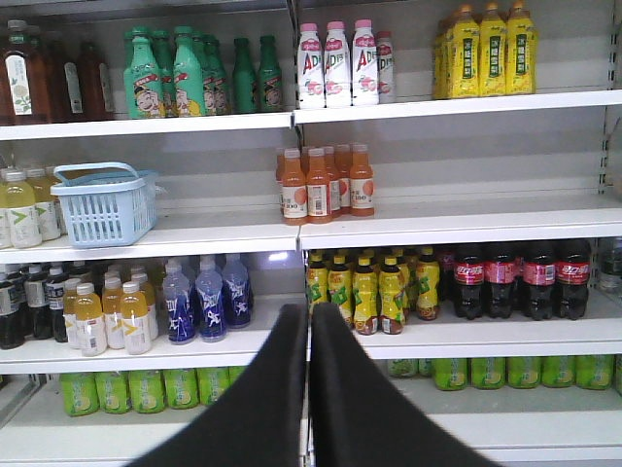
Input: Now determine: the spot at pixel (215, 199) or the spot at pixel (616, 230), which is farther from the camera?
Output: spot at pixel (215, 199)
Input: Compute the norm of the vector from the spot at pixel (611, 123) to the spot at pixel (182, 172). (in meters)
Output: 1.26
Input: Determine the distance from the spot at pixel (65, 420) to the spot at pixel (343, 435). (in meters)
Output: 1.61
Input: how much behind the spot at pixel (343, 435) is the spot at pixel (65, 420)
(in meters)
Output: 1.34
Input: Report the depth value at the spot at pixel (334, 435). (in meters)
Output: 0.07
Input: I need to know if the spot at pixel (611, 123) is closer than 3 metres to the camera.
Output: Yes
